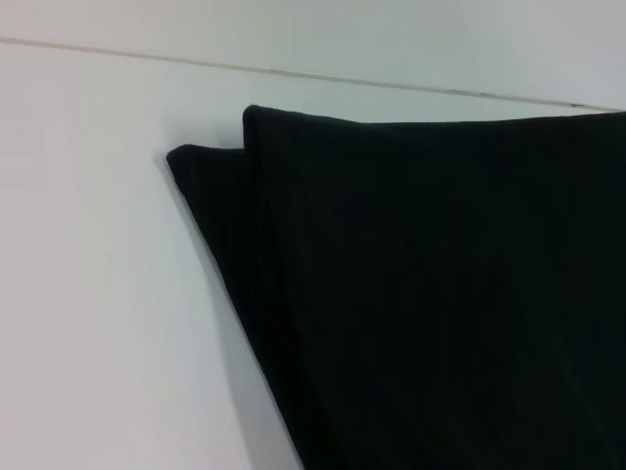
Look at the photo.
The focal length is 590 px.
Looking at the point at x=461, y=417 and the point at x=357, y=186, the camera sits closer to the point at x=461, y=417.
The distance from the camera to the point at x=132, y=293 is 22.9 centimeters.
From the lens, the point at x=533, y=405 is about 26.4 centimeters away.
The distance between the lens and the point at x=385, y=334 is 25.6 centimeters.
Between the point at x=512, y=144 and the point at x=483, y=355, the nearer to the camera turns out to be the point at x=483, y=355.
